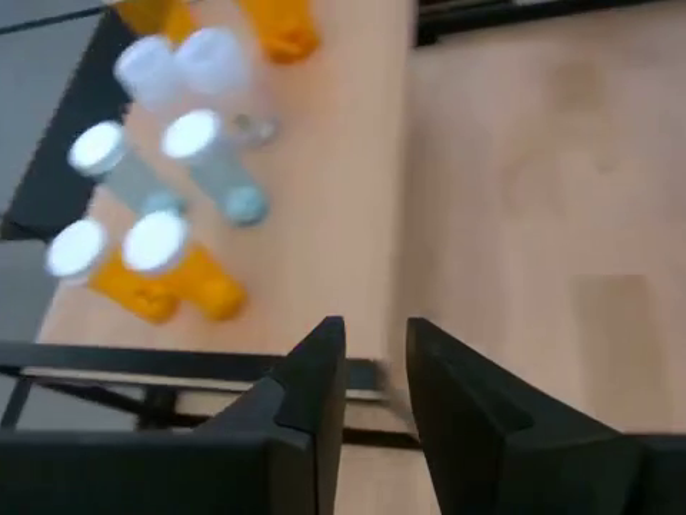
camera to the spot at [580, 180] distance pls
368 mm
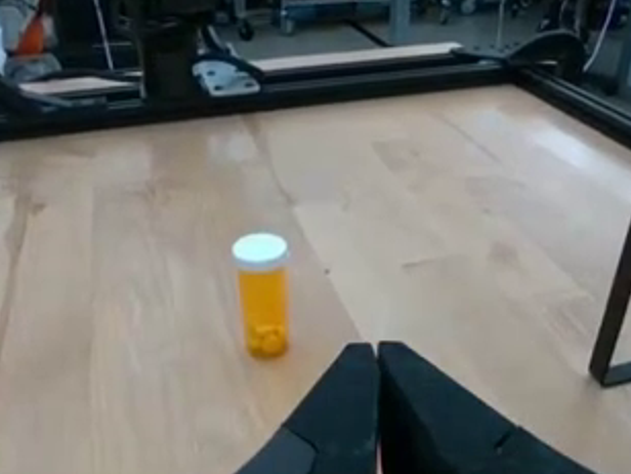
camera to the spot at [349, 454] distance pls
67 mm
